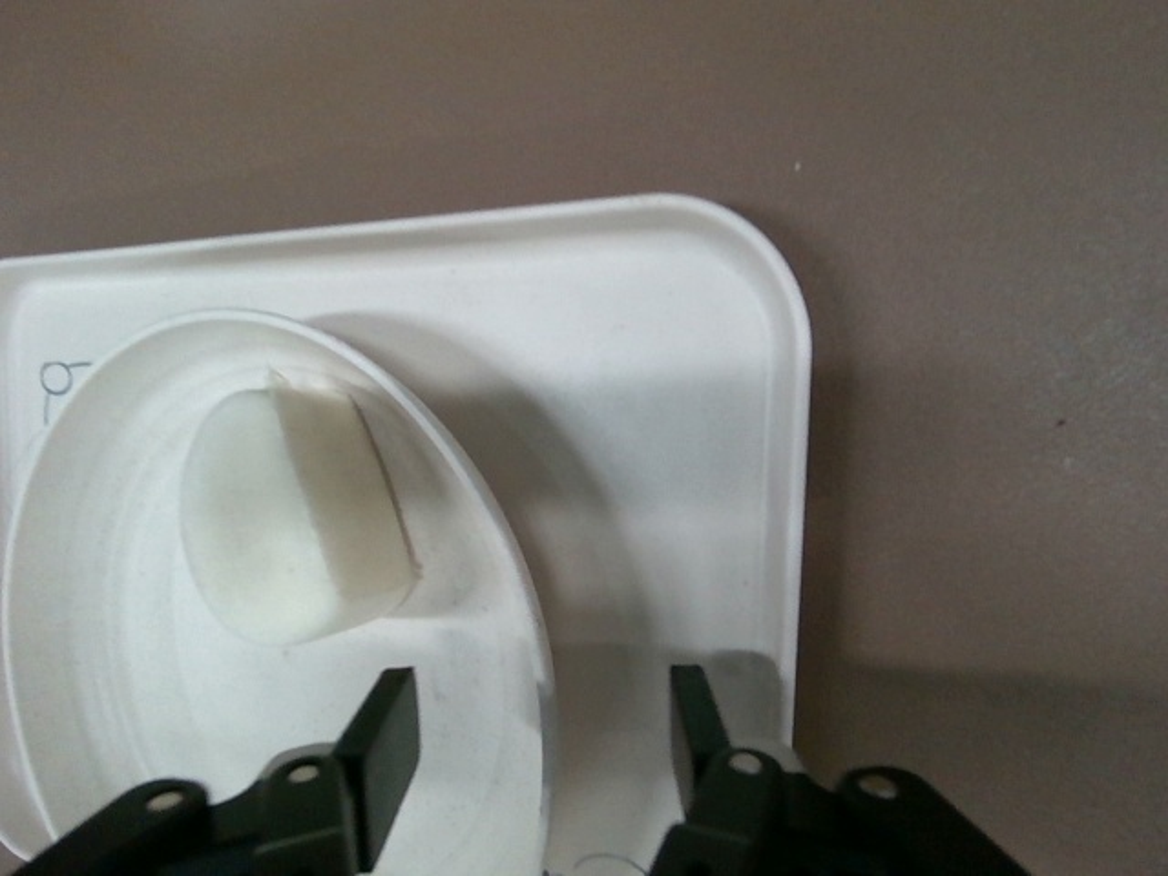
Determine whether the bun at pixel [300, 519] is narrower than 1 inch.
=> No.
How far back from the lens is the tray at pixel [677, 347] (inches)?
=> Roughly 6.4 inches.
